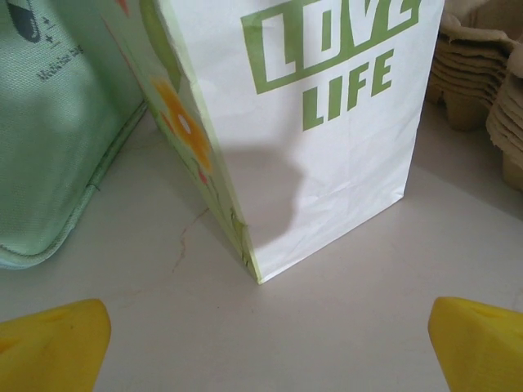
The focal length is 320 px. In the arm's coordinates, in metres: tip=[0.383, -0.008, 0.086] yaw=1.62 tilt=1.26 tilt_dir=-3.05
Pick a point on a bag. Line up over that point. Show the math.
Bag: at (286, 102)
Where the gripper would land: (288, 389)
Offset right in the image ≈ 0.012 m
Offset up in the image ≈ 0.058 m
Image right, in the arm's axes = (cos(yaw), sin(yaw)) = (cos(1.62), sin(1.62)) = (-0.049, 0.999)
Image up, in the arm's axes = (-sin(yaw), cos(yaw)) = (-0.999, -0.049)
Move = offset right × image right + offset up × image up = 0.012 × (-0.049, 0.999) + 0.058 × (-0.999, -0.049) = (-0.059, 0.009) m
Target = tip + move = (0.383, -0.008) + (-0.059, 0.009) = (0.324, 0.001) m
Length of the move = √((-0.059)² + 0.009²) = 0.060 m
Lined up before moving (within 0.02 m)? 0.060 ≥ 0.02, so no
